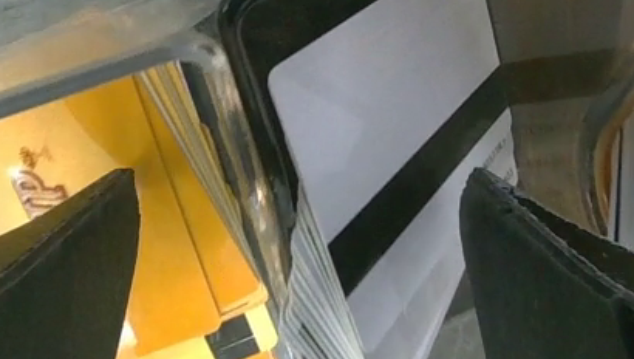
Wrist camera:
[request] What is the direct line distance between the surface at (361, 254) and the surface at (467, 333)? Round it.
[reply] About 5 inches.
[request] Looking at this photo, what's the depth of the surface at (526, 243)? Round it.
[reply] About 4 inches.
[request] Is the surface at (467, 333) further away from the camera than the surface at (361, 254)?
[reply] Yes.
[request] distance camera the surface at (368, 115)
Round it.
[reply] About 5 inches.
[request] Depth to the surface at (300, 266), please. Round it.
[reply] About 5 inches.
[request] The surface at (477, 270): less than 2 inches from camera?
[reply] No.
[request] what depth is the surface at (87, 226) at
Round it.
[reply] About 4 inches.
